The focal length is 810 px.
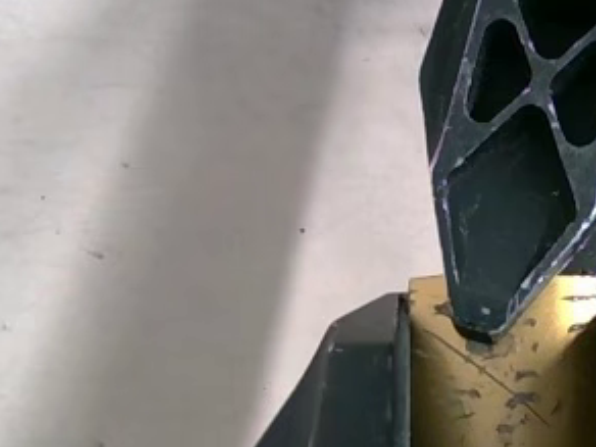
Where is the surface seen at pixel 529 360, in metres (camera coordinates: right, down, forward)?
(0.025, 0.015, 0.084)

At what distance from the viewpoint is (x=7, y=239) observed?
0.547ft

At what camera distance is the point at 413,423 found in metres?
0.09

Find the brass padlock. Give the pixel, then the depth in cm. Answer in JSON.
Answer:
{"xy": [507, 396], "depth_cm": 8.3}

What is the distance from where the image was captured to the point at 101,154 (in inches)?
7.24

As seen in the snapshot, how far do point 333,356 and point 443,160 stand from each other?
23mm

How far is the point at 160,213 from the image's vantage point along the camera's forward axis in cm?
18.3

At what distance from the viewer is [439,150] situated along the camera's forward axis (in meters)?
0.08

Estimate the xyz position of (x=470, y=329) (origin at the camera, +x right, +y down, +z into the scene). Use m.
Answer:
(0.018, 0.011, 0.081)

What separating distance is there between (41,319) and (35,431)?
22mm

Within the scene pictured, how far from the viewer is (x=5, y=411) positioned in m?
0.15

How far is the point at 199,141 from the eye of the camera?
0.20 m

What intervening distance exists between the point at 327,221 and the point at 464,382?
0.12 meters

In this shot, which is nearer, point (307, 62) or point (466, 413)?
point (466, 413)

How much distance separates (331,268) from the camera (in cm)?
19.3

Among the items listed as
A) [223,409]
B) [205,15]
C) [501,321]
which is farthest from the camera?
[205,15]

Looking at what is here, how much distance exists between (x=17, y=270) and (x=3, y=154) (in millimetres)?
26

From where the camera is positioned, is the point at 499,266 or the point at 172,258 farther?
the point at 172,258
